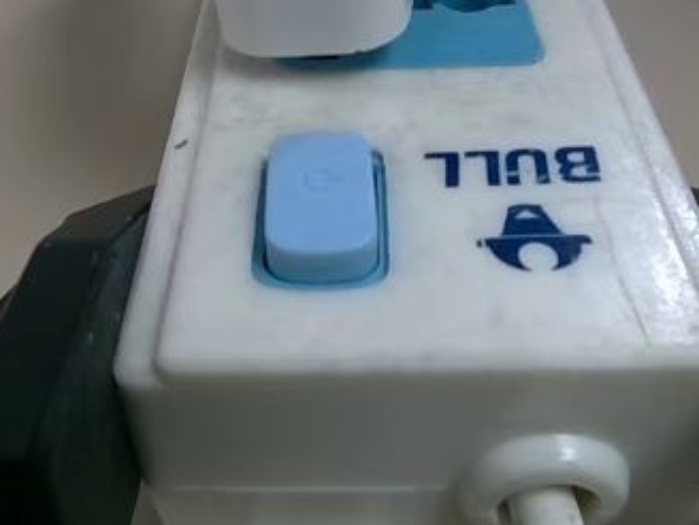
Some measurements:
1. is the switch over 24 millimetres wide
No.
